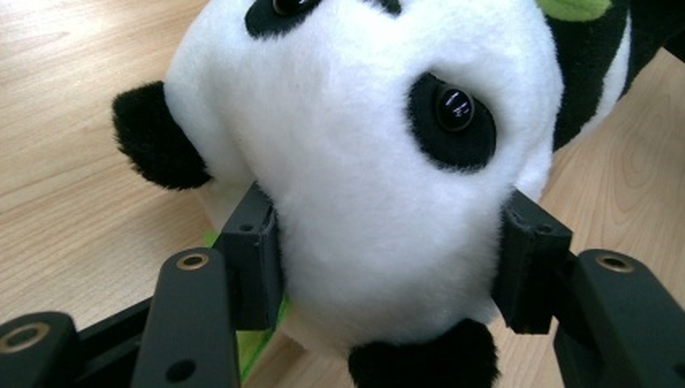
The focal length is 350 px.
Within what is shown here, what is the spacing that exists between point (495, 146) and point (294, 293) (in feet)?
0.202

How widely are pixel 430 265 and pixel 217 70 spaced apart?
0.077 metres

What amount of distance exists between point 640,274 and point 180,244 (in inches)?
5.56

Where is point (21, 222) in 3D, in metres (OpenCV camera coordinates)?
(-0.117, 0.010, 0.127)

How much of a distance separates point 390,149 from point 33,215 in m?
0.136

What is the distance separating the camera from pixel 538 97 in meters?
0.084

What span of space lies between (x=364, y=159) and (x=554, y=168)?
0.682 ft

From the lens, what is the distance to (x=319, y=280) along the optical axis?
9.0 cm

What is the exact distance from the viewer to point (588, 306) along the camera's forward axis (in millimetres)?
60

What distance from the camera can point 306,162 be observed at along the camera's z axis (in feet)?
0.281

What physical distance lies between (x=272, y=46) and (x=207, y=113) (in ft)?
0.104

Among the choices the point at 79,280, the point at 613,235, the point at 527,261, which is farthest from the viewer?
the point at 613,235

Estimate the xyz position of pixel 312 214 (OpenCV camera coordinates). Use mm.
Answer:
(-8, 5, 88)

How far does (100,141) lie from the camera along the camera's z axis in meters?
0.151

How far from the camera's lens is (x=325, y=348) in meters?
0.093

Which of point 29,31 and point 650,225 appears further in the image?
point 650,225

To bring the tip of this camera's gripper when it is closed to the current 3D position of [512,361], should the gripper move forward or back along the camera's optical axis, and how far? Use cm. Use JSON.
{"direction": "forward", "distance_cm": 4.6}

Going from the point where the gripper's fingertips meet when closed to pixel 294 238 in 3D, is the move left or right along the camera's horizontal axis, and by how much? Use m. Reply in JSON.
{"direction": "left", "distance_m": 0.021}

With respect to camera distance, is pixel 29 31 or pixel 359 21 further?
pixel 29 31

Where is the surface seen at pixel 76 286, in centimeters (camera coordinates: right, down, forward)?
(-9.4, 3.3, 12.2)

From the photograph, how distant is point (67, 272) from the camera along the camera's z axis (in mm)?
124

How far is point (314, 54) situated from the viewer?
8.0 cm

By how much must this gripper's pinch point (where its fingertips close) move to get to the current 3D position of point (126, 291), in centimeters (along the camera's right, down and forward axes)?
(-8.8, 3.3, 1.4)

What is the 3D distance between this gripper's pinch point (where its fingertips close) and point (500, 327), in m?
0.103

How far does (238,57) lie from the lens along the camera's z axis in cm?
9.3

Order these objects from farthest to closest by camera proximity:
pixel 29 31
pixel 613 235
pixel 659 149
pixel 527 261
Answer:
pixel 659 149, pixel 613 235, pixel 29 31, pixel 527 261

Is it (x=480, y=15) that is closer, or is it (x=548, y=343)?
(x=480, y=15)
